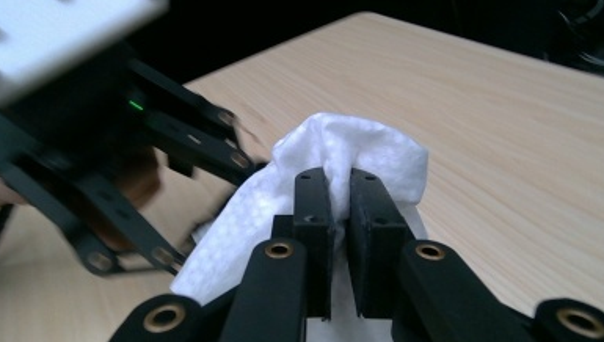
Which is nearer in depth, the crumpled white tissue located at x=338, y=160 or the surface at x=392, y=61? Going with the crumpled white tissue located at x=338, y=160.
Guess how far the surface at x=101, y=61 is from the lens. I'd estimate 0.140 metres.
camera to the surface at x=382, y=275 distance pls 0.074 metres from the camera.
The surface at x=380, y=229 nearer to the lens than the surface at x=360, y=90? Yep
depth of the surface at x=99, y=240 0.133 metres, roughly.
